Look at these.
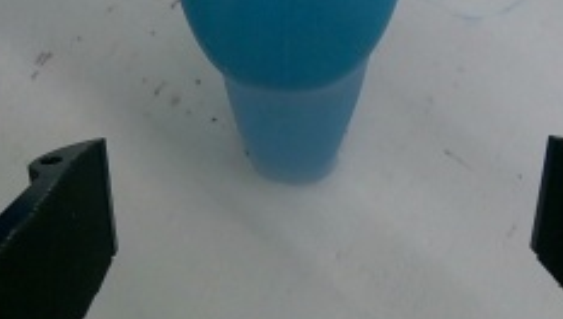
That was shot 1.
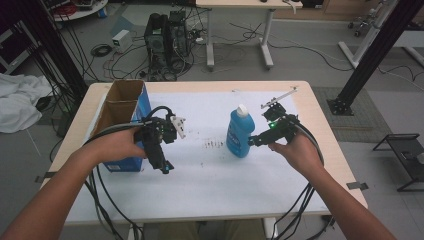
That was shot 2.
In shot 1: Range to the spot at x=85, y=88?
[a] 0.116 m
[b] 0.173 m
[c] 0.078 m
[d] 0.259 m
[d]
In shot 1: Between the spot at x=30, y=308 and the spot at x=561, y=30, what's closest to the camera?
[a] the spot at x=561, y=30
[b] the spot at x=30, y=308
[b]
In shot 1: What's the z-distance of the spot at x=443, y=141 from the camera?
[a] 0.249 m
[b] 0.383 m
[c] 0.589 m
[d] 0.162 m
[a]
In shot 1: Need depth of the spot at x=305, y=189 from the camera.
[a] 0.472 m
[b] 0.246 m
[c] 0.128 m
[b]
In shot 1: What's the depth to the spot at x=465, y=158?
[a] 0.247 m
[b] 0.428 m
[a]
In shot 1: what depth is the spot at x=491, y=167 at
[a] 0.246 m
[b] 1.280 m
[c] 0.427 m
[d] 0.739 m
[a]
